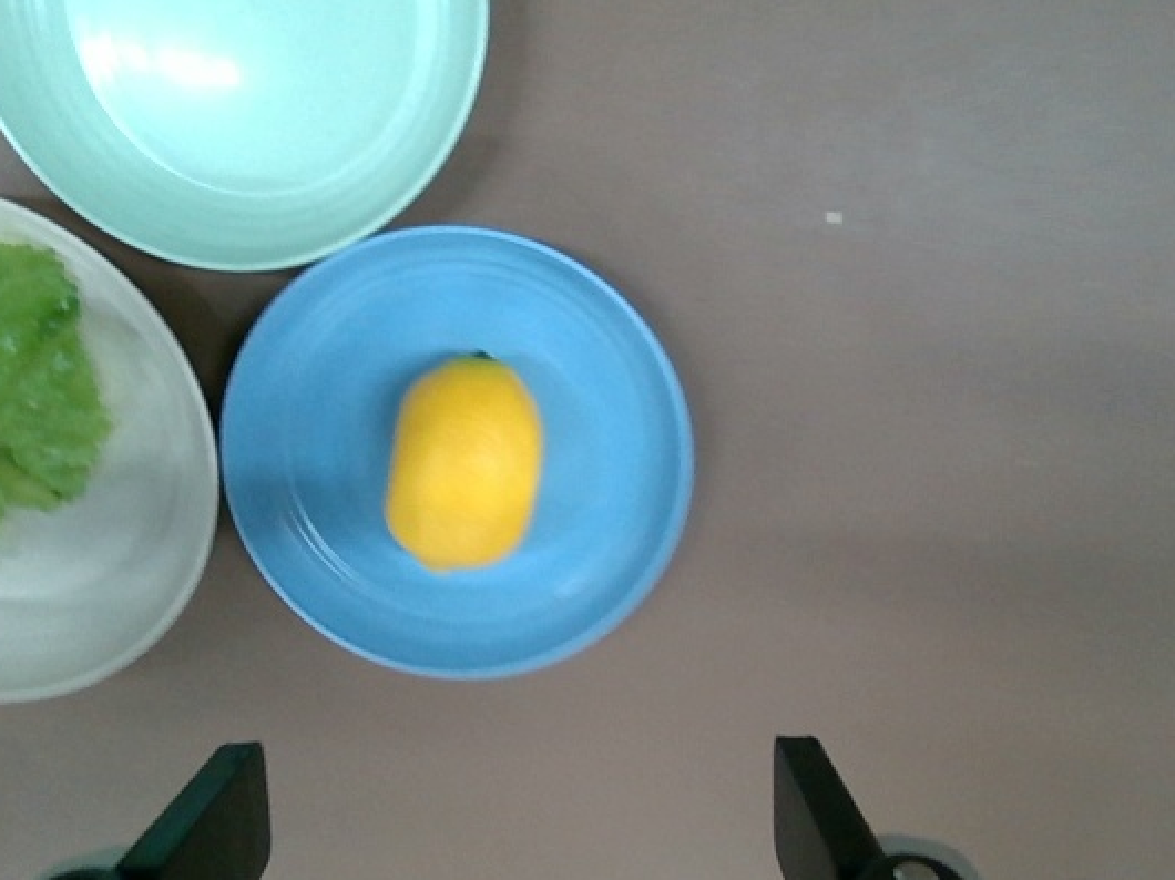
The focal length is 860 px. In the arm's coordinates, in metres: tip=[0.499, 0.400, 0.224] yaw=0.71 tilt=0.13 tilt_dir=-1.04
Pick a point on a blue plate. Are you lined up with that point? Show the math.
Blue plate: at (595, 373)
Going straight down, the gripper lands at: (558, 458)
Error right in the picture ≈ 0.016 m
Error up in the picture ≈ 0.037 m
Picture right, in the arm's axes = (cos(yaw), sin(yaw)) = (cos(0.71), sin(0.71)) = (0.758, 0.652)
Picture up, in the arm's axes = (-sin(yaw), cos(yaw)) = (-0.652, 0.758)
Move = error right * picture right + error up * picture up = 0.016 * (0.758, 0.652) + 0.037 * (-0.652, 0.758) = (-0.012, 0.038) m
Target = tip + move = (0.499, 0.400) + (-0.012, 0.038) = (0.487, 0.438) m
Length of the move = sqrt((-0.012)^2 + 0.038^2) = 0.040 m
Lined up (within 0.02 m)? 0.040 >= 0.02, so no
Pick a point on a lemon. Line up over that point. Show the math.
Lemon: at (464, 462)
Going straight down, the gripper lands at: (558, 458)
Error right in the picture ≈ -0.033 m
Error up in the picture ≈ 0.012 m
Picture right, in the arm's axes = (cos(yaw), sin(yaw)) = (cos(0.71), sin(0.71)) = (0.758, 0.652)
Picture up, in the arm's axes = (-sin(yaw), cos(yaw)) = (-0.652, 0.758)
Move = error right * picture right + error up * picture up = -0.033 * (0.758, 0.652) + 0.012 * (-0.652, 0.758) = (-0.033, -0.012) m
Target = tip + move = (0.499, 0.400) + (-0.033, -0.012) = (0.466, 0.388) m
Length of the move = sqrt((-0.033)^2 + (-0.012)^2) = 0.035 m
Already lined up (within 0.02 m)? 0.035 >= 0.02, so no
